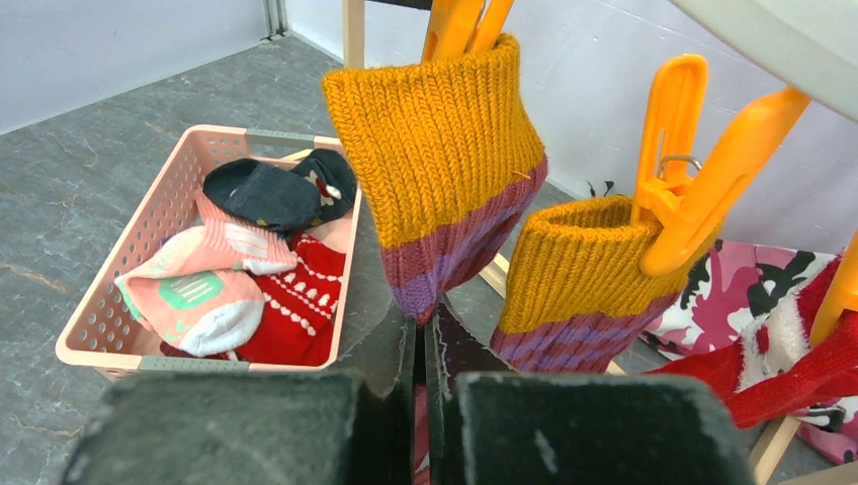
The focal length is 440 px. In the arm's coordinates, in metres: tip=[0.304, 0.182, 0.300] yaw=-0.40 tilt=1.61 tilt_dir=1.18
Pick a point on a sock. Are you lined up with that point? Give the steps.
Sock: pixel (442, 143)
Spot straight below the gripper: (422, 293)
Gap right in the image ≈ -0.003 m
Gap up in the image ≈ 0.001 m
Image right, in the arm's axes = (cos(yaw), sin(yaw)) = (cos(-0.40), sin(-0.40)) = (0.921, -0.389)
Image up, in the arm's axes = (-sin(yaw), cos(yaw)) = (0.389, 0.921)
Move = gap right × image right + gap up × image up = -0.003 × (0.921, -0.389) + 0.001 × (0.389, 0.921) = (-0.002, 0.002) m
Target = tip + move = (0.304, 0.182) + (-0.002, 0.002) = (0.302, 0.184) m
Distance to move = √((-0.002)² + 0.002²) = 0.003 m
Lined up (within 0.02 m)? 0.003 < 0.02, so yes
